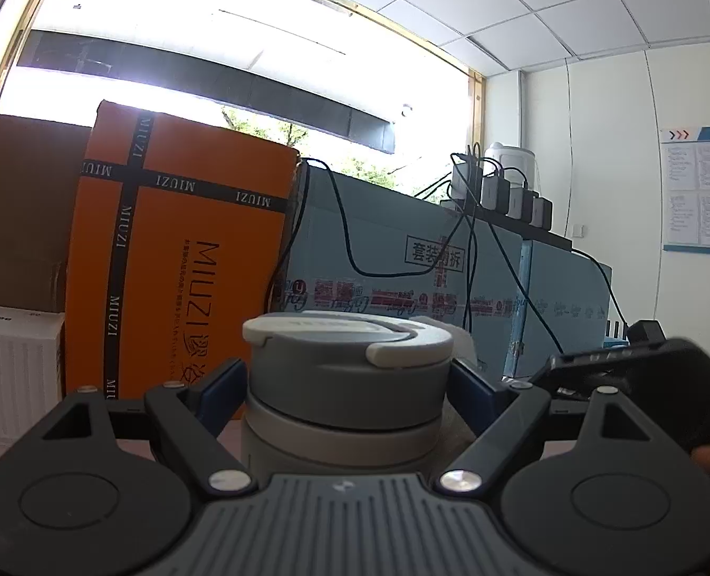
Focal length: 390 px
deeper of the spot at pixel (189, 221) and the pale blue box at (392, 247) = pale blue box at (392, 247)
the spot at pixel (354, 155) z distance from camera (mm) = 3753
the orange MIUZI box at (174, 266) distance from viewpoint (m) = 0.31
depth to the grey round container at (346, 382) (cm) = 10
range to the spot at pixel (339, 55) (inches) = 113
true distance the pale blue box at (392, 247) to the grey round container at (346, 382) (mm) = 386
